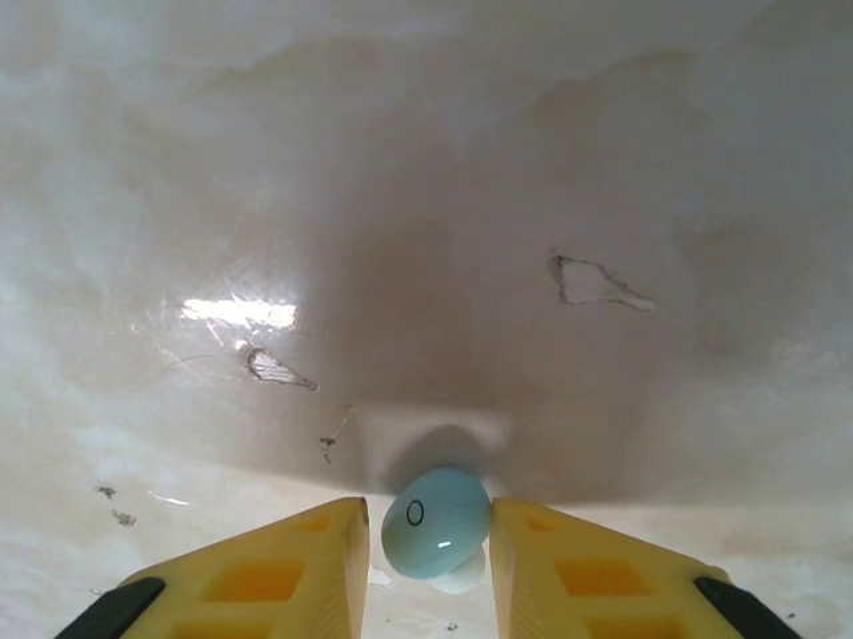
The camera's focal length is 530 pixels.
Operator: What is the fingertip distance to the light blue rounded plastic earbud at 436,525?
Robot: 0.3 in
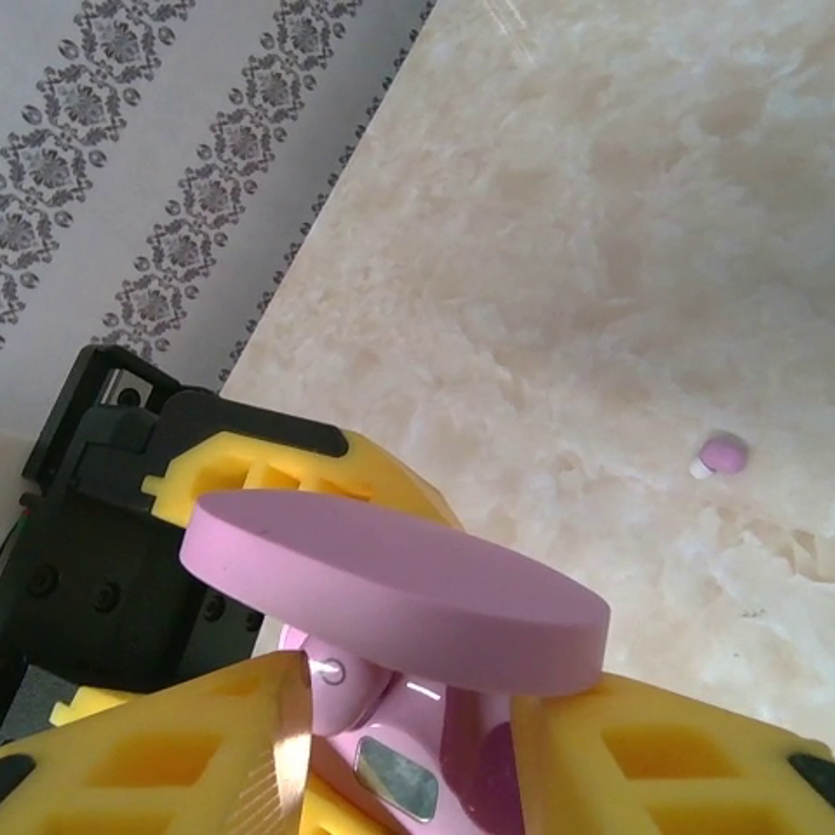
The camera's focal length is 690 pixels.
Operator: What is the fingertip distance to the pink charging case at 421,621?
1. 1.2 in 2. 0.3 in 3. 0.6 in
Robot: 1.
